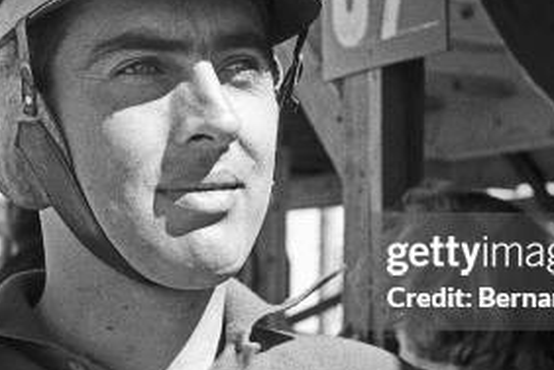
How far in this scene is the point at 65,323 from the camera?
1.52m

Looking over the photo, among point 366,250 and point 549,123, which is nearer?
point 366,250

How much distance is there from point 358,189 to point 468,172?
4871 mm

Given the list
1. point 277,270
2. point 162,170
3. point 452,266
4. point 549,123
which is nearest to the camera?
point 162,170

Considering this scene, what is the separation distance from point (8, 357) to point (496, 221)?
5.54ft

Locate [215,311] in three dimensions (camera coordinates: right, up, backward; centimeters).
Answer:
(-6, -12, -155)

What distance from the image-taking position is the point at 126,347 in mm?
1494

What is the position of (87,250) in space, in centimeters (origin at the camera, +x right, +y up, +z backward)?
(-18, -6, -150)

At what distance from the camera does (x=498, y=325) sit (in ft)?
9.99

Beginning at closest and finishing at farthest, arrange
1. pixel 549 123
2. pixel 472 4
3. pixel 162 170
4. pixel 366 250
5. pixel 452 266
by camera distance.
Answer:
pixel 162 170, pixel 452 266, pixel 366 250, pixel 472 4, pixel 549 123

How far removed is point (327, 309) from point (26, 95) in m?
7.39

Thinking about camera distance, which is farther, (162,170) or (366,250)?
(366,250)

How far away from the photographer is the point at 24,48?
1.45m

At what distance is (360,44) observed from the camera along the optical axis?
3.44 m

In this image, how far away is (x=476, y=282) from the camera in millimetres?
3020

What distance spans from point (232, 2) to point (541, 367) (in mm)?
1761

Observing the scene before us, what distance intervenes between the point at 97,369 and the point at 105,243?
0.38ft

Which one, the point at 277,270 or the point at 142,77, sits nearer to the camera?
the point at 142,77

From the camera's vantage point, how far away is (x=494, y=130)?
711 centimetres

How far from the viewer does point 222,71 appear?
146 cm

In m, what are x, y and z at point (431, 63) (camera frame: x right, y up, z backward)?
(0.56, 0.44, -5.73)

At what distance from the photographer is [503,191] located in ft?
27.4

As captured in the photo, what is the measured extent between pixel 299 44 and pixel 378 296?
2.01m
